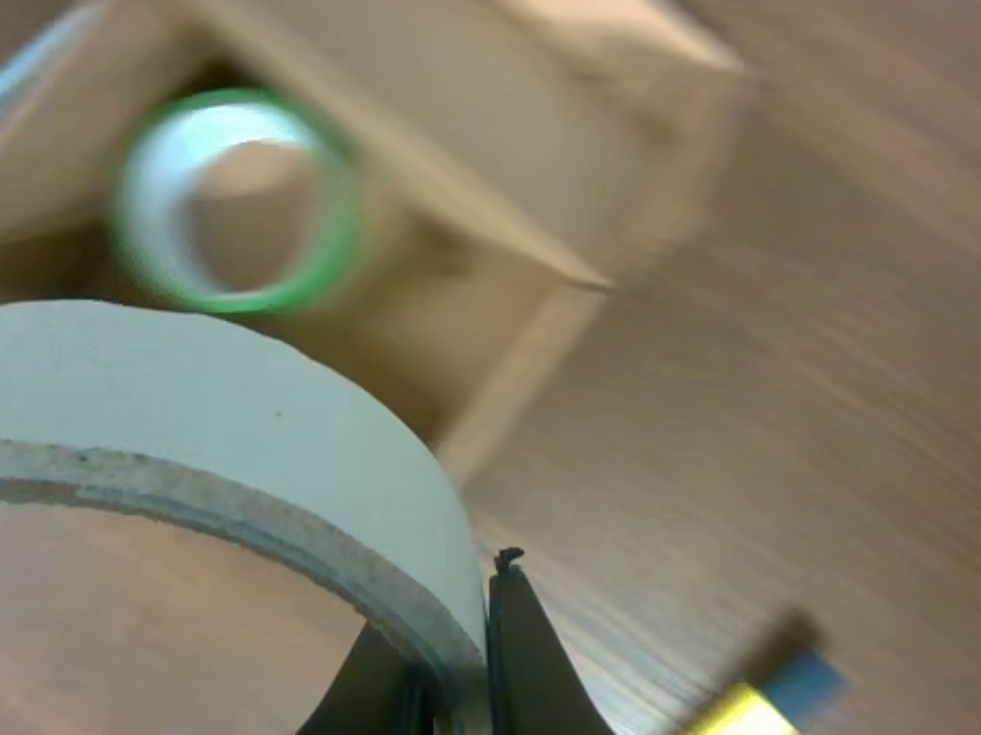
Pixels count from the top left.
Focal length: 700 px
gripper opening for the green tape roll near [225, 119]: 0.11 meters.
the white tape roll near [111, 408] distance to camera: 0.06 meters.
